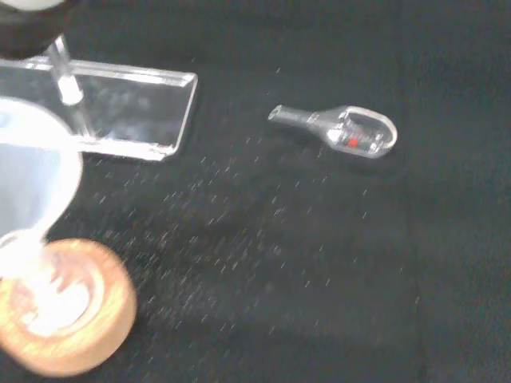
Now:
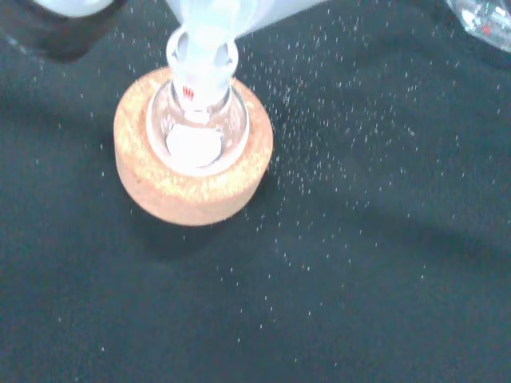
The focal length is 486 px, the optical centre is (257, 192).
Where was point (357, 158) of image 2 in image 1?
[226, 284]
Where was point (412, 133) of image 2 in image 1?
[279, 251]
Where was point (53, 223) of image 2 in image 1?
out of view
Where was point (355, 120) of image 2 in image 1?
[225, 250]
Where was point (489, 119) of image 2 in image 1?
[354, 223]
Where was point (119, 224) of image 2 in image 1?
out of view
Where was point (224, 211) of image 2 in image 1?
[91, 360]
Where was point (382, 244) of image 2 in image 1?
[247, 363]
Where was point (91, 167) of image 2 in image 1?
out of view
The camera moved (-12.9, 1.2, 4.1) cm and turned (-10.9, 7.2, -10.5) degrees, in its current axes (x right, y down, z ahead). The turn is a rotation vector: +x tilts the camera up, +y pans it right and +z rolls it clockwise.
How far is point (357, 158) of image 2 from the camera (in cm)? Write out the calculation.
Same point in image 1: (226, 284)
Lens distortion: small
Without the rotation = (226, 284) rotated by (10.9, -7.2, 10.5) degrees = (157, 179)
Shift in x = 157 - 357 = -200 px
Pixels from centre = 157 - 257 = -100 px
Depth = (focal length · move right - pixels from centre · move ahead) / shift = (486 · (-12.9) - (-100) · 4.1) / (-200) = (-6269.4 - (-410)) / (-200) = -5859.4 / (-200) = 29.3 cm
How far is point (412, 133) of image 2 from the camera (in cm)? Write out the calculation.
Same point in image 1: (279, 251)
Lens distortion: small
Without the rotation = (279, 251) rotated by (10.9, -7.2, 10.5) degrees = (215, 156)
Shift in x = 215 - 412 = -197 px
Pixels from centre = 215 - 257 = -42 px
Depth = (focal length · move right - pixels from centre · move ahead) / shift = (486 · (-12.9) - (-42) · 4.1) / (-197) = (-6269.4 - (-172.2)) / (-197) = -6097.2 / (-197) = 31.0 cm
